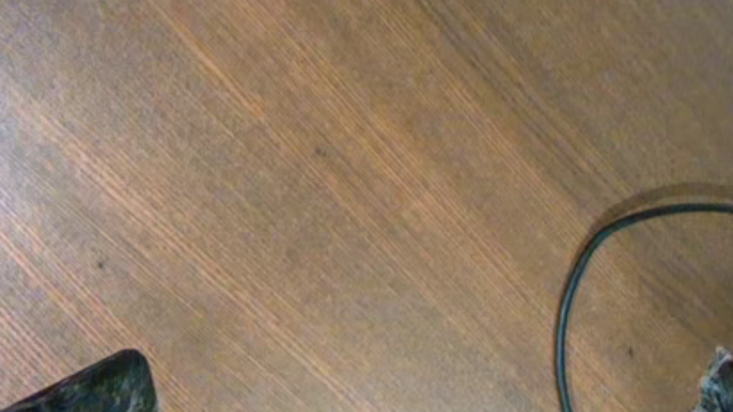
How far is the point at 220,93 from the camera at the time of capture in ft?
1.009

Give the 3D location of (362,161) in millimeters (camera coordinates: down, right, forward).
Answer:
(-24, -1, 317)

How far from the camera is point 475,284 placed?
1.072ft

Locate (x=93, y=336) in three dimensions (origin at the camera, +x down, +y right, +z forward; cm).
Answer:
(6.3, -13.1, 30.2)

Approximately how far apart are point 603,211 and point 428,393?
0.148 m

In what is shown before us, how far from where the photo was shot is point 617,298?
0.339 meters

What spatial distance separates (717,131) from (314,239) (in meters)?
0.264

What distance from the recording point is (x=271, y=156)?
1.021 feet

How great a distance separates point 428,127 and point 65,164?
182mm

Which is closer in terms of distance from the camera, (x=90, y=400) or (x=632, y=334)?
(x=90, y=400)

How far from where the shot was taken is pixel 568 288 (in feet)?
1.090

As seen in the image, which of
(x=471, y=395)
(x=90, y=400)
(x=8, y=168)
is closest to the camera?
(x=90, y=400)

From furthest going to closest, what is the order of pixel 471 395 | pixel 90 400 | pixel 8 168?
pixel 471 395 > pixel 8 168 > pixel 90 400

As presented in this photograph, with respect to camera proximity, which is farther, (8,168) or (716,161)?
(716,161)

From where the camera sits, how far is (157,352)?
1.003 ft

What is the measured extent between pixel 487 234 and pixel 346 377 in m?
0.110

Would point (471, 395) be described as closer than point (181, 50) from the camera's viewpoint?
No

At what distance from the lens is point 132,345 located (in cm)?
30.5

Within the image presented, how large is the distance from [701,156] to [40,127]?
1.223 ft

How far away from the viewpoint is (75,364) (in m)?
0.302

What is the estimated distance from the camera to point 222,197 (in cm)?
30.9

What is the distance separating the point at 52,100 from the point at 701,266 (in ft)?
1.239

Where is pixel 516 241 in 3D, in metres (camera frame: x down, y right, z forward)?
(0.021, 0.087, 0.329)
